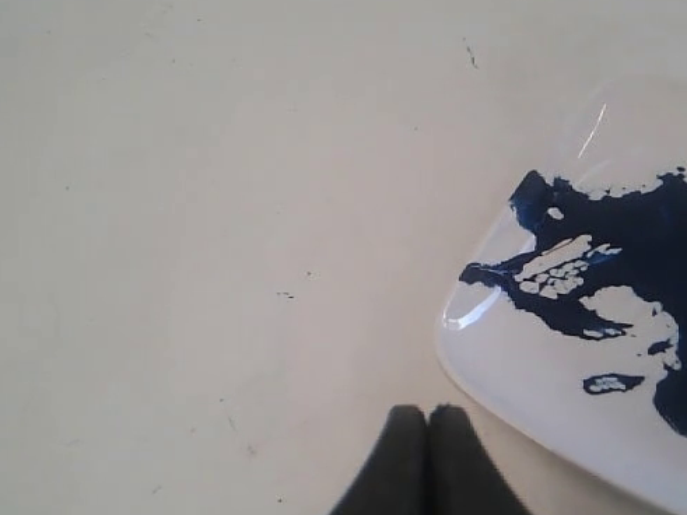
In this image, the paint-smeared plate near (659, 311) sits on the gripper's right.
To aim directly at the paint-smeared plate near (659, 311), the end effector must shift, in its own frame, down.
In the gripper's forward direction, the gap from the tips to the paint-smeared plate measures 17cm.
